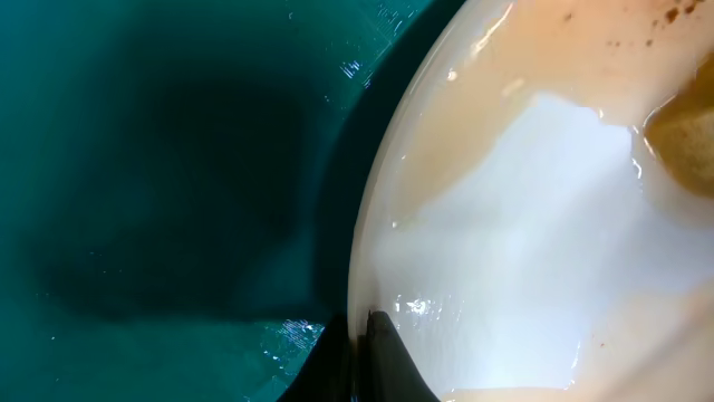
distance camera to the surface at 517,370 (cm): 11.7
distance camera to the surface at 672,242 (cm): 11.3
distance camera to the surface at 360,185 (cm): 8.8
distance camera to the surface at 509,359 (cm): 11.5
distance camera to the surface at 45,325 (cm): 8.7
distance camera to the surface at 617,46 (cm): 8.7
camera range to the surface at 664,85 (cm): 9.4
